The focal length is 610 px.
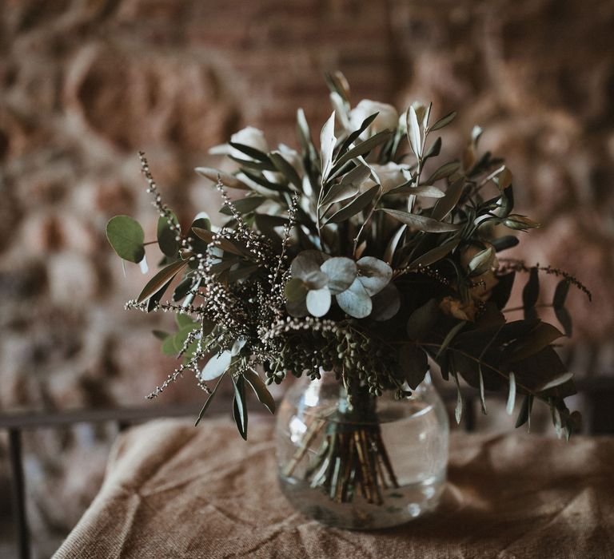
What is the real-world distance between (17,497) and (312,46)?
1099 mm

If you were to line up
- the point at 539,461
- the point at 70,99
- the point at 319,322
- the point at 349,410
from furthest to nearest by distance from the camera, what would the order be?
the point at 70,99, the point at 539,461, the point at 349,410, the point at 319,322

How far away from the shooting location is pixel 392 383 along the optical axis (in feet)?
2.22

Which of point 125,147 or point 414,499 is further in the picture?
point 125,147

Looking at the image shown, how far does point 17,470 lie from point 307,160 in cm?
72

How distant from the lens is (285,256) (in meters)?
0.63

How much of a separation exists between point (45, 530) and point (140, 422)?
1.49 ft

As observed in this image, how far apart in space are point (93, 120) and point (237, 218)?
988 millimetres

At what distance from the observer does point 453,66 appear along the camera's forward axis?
143 cm

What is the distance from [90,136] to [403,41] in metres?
0.77

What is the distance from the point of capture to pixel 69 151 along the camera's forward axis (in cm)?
145

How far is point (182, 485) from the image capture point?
840mm

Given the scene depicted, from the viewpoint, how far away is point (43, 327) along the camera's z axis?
1474 millimetres

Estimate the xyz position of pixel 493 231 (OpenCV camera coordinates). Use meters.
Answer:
(0.24, -0.06, 0.78)

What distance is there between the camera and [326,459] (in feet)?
2.40

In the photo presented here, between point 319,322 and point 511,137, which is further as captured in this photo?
point 511,137

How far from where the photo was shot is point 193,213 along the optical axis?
148 cm

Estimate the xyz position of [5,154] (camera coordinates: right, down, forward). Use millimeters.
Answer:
(-708, -293, 1438)

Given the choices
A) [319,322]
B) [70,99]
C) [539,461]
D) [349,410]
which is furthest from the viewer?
[70,99]

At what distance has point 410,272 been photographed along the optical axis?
26.4 inches

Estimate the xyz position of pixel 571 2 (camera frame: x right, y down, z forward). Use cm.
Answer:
(60, -63, 139)

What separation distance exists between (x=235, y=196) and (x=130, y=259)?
2.45ft

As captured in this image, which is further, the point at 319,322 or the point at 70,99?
the point at 70,99
